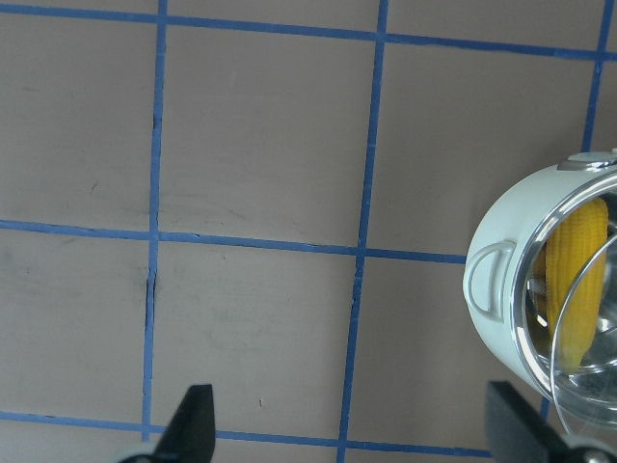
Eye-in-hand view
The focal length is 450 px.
Q1. I'm aiming for the corn at (579, 235): left or right from here?
A1. Right

Q2. How far is the corn at (579, 235) in front of your fingers, counting only the direction they point?
A2. About 26 centimeters

Q3. Up or down, in the image from the gripper's camera, to point the fingers at the corn at (579, 235)?
A3. Up

